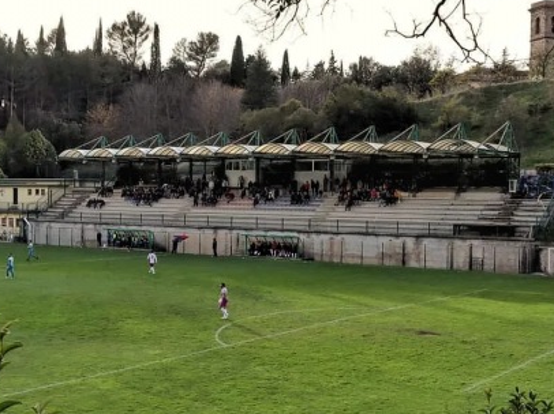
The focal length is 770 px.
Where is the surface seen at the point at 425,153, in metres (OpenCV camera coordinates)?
(8.11, -2.96, 42.58)

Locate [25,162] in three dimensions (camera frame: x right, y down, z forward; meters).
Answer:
(-20.85, -3.67, 62.66)

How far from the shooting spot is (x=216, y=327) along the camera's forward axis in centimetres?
2073

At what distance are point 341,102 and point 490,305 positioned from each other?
116ft

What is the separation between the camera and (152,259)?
32365 millimetres

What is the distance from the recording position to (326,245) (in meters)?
39.6

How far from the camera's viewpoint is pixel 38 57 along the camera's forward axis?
71753 millimetres

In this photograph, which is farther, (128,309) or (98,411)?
(128,309)

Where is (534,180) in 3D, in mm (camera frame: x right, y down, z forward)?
(13079, -1360, 39814)

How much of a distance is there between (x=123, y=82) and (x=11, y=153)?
51.7 ft

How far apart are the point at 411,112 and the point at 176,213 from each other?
1964 centimetres

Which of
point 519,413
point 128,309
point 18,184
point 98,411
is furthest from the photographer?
point 18,184

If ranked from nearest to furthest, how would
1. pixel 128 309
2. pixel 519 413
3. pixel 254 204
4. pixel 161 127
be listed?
pixel 519 413
pixel 128 309
pixel 254 204
pixel 161 127

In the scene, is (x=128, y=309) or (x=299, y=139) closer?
(x=128, y=309)

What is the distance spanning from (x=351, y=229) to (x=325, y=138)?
57.2ft

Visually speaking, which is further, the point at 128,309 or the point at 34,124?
the point at 34,124

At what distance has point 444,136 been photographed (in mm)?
44554

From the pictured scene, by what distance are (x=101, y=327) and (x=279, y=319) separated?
198 inches

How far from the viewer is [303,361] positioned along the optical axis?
657 inches

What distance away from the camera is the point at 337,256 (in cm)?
3917

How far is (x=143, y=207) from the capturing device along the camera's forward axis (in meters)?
51.6

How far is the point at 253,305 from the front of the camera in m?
24.5

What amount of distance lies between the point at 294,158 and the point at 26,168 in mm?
24925
